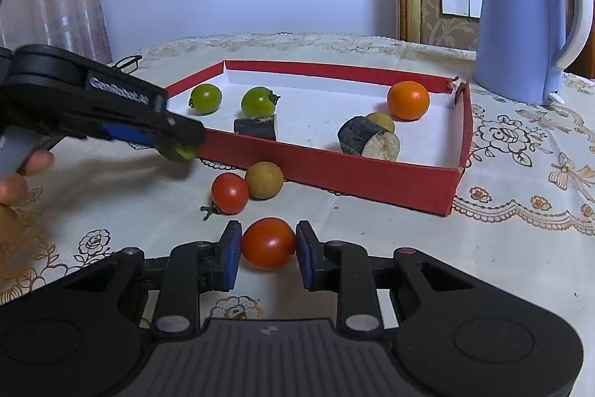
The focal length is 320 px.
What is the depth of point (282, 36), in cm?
75.0
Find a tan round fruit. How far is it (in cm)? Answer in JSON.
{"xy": [264, 179], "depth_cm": 21.3}
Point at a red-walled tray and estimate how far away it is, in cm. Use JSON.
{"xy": [340, 166], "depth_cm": 20.2}
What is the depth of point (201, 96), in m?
0.346
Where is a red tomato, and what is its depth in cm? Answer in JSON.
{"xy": [268, 242], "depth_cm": 12.4}
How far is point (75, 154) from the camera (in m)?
0.316
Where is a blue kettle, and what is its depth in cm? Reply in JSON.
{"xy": [530, 19], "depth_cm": 28.0}
